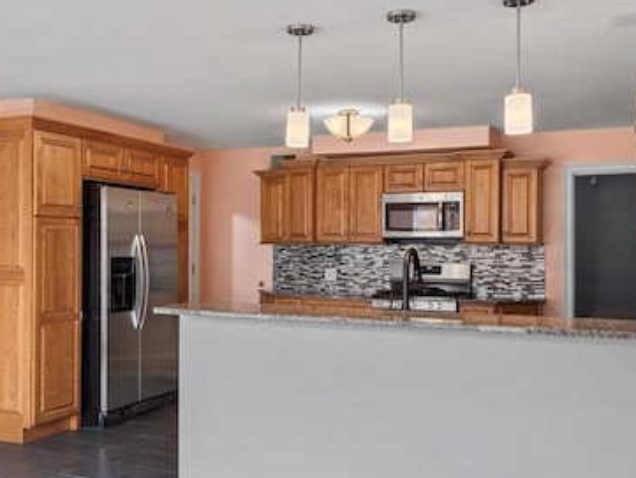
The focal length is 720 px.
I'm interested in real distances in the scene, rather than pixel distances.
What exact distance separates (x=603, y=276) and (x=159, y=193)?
3781mm

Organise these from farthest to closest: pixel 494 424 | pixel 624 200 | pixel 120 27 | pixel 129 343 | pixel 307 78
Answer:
pixel 624 200
pixel 129 343
pixel 307 78
pixel 120 27
pixel 494 424

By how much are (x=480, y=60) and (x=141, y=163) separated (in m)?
2.81

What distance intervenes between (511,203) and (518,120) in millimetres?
3136

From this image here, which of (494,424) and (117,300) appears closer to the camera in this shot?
(494,424)

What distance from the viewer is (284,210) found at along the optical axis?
6630 mm

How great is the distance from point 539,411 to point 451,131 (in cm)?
370

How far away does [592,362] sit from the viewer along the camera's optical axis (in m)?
2.69

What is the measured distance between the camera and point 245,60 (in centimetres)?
395

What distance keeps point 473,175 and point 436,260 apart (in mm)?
921

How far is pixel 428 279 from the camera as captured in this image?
6.56 metres

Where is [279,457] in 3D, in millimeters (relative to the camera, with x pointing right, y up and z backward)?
(-174, -974, -3184)

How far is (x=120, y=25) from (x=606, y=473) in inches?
109

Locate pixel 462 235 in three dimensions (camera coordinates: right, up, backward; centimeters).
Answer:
(120, 3, -605)

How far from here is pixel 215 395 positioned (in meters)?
3.33

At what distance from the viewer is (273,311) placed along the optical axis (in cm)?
320

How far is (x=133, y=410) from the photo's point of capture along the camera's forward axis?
533 centimetres

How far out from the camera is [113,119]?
5.73 metres

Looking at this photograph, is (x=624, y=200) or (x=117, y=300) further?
(x=624, y=200)

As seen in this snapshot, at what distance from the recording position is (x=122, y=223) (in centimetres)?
514

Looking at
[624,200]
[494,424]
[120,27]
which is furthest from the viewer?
[624,200]

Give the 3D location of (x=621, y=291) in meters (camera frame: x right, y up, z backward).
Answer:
(2.56, -0.45, -6.20)

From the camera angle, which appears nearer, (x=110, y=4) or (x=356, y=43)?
(x=110, y=4)
